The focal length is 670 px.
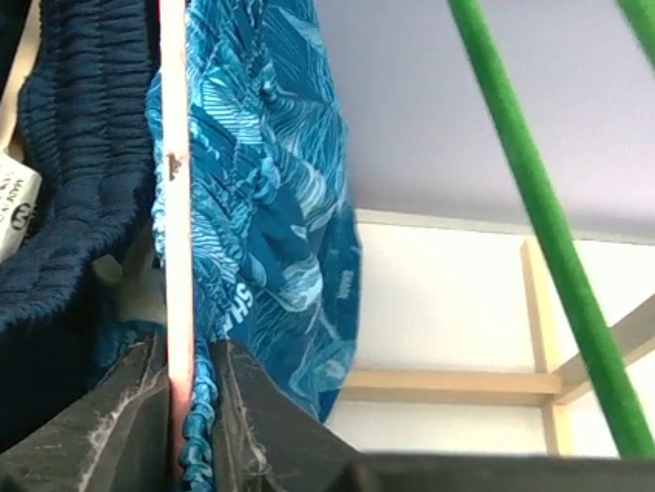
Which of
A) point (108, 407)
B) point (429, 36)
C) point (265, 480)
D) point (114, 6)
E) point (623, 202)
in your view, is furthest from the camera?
point (623, 202)

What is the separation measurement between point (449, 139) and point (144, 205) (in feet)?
1.411

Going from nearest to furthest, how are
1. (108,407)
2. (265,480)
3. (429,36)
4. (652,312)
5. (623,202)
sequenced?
(265,480) < (108,407) < (652,312) < (429,36) < (623,202)

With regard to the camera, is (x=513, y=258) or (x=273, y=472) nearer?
(x=273, y=472)

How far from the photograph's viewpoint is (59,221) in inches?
6.56

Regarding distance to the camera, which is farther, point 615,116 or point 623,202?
point 623,202

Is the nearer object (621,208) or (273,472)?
(273,472)

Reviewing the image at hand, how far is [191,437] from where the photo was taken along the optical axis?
105mm

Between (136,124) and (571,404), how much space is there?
1.577 ft

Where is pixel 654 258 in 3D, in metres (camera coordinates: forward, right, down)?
(0.643, 0.280, 0.012)

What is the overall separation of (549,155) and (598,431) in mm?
220

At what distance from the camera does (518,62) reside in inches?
19.33

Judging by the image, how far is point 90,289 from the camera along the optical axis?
15.5 cm

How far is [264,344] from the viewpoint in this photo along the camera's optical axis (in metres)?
0.171

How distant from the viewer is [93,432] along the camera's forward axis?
0.271 ft

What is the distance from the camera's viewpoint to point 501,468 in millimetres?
35

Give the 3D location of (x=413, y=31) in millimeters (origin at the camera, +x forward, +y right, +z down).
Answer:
(471, 55, -144)

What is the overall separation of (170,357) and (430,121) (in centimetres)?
46.7

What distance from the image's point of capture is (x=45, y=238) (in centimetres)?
16.3

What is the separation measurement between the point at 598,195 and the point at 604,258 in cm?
5.9

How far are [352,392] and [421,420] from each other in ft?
0.205

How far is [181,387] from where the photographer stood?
0.111 m

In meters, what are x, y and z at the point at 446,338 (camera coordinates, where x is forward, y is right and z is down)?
(0.586, 0.096, 0.078)
